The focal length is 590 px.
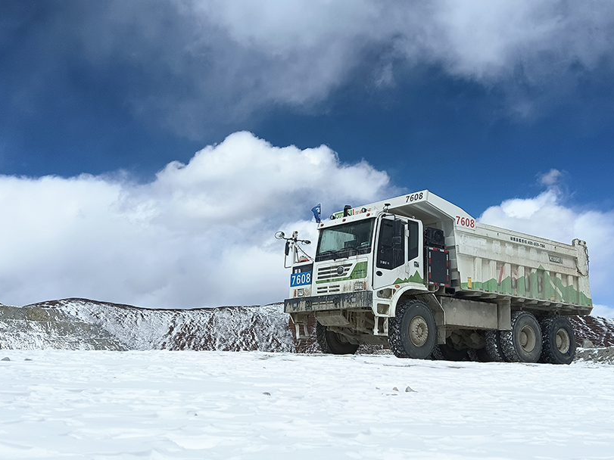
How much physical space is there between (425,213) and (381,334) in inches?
134

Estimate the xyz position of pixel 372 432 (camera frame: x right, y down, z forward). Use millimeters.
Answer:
(387, 1201, 3499)

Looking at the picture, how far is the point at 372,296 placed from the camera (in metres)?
11.4

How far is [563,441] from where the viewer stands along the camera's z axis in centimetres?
346

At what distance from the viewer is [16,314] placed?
1843 cm

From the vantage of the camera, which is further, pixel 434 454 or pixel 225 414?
pixel 225 414

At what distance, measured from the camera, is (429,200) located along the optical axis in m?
12.9

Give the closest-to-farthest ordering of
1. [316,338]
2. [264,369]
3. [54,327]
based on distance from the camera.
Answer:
[264,369]
[316,338]
[54,327]

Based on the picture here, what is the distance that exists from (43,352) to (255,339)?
2677 cm

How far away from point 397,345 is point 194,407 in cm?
791

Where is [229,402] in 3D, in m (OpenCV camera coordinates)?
(-0.58, 1.30, 4.47)

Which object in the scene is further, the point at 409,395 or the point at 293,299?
the point at 293,299

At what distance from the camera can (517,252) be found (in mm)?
14854

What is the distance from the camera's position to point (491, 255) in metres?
14.1

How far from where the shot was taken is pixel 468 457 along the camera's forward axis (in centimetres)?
290

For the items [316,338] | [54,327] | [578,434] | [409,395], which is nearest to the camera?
[578,434]

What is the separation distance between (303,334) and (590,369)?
5.87m

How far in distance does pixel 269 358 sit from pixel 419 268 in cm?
437

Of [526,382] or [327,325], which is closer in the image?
[526,382]

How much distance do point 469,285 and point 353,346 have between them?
308 centimetres

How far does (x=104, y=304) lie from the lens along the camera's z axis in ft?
115

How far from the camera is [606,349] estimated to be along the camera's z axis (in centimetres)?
1989

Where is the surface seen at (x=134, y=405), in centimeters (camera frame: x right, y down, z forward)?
(-120, 122, 416)
